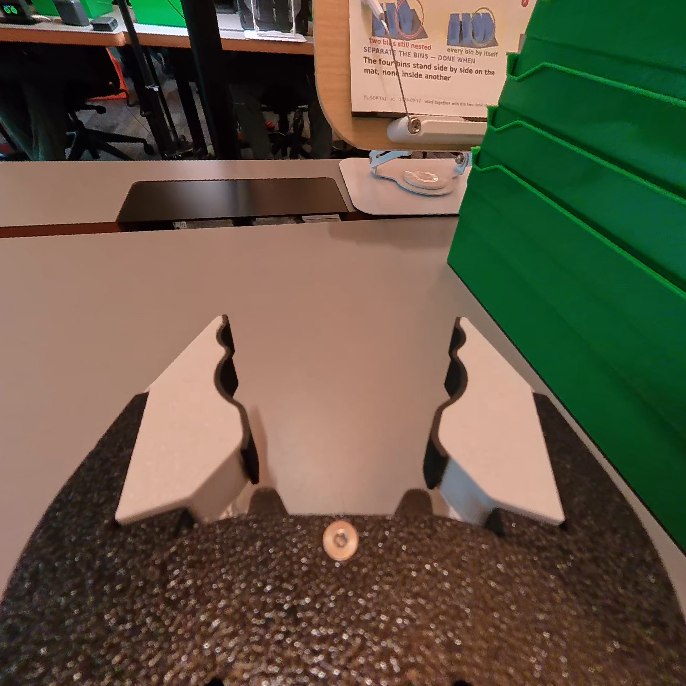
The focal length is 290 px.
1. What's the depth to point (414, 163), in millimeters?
about 443 millimeters
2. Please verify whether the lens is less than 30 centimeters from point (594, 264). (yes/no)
yes
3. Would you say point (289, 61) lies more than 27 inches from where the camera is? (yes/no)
yes
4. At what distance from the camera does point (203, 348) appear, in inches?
about 4 inches
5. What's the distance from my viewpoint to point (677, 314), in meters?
about 0.13 meters
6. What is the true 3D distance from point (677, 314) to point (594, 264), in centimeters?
about 4 centimeters
